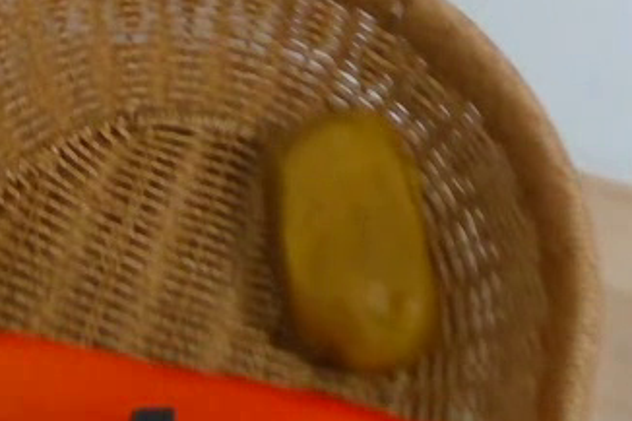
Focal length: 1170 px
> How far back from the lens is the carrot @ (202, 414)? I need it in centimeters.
38.1 centimeters.
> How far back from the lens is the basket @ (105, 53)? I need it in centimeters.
44.2 centimeters.
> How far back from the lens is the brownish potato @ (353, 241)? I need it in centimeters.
38.4 centimeters.
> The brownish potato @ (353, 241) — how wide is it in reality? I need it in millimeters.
49 millimeters.
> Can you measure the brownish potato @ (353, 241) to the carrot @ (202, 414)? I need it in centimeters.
7.5 centimeters.
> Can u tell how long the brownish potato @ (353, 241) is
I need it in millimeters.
91 millimeters.
